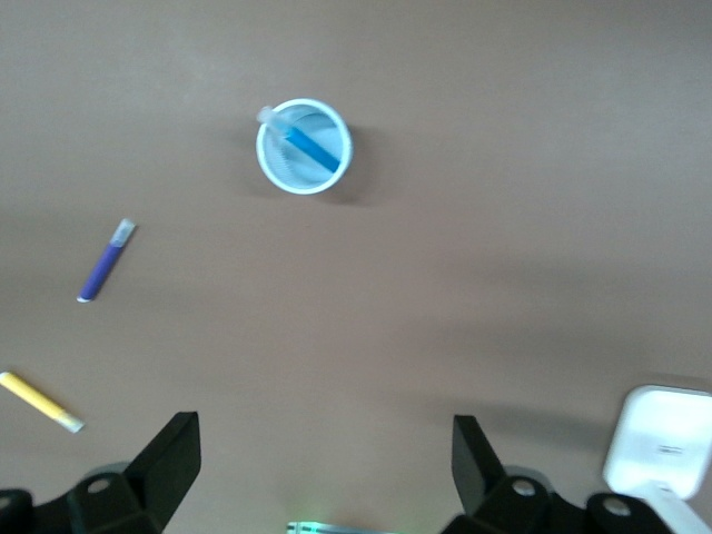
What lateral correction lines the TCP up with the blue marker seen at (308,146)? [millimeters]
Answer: left by 39 millimeters
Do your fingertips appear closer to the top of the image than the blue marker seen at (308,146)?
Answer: no
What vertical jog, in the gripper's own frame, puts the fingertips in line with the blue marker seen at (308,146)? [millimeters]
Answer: up by 154 millimeters
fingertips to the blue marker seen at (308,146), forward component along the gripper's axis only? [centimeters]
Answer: 30.7 centimeters
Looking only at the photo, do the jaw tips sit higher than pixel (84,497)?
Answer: yes
